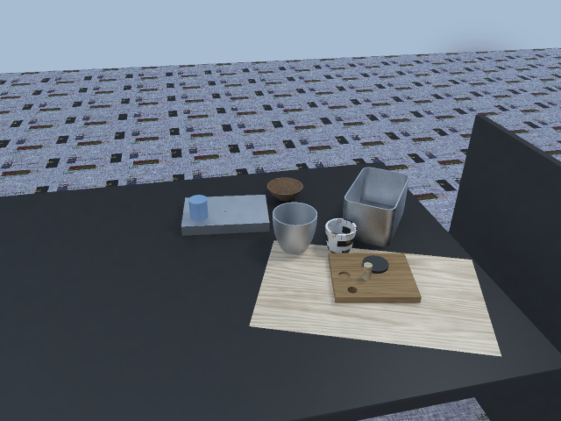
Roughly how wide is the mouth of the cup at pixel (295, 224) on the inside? 3.4 in
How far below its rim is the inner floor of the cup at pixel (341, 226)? 1.8 in
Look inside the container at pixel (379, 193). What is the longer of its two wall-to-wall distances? 6.9 in
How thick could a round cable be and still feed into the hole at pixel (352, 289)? 0.7 in
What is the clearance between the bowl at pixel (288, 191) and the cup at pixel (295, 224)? 4.8 in
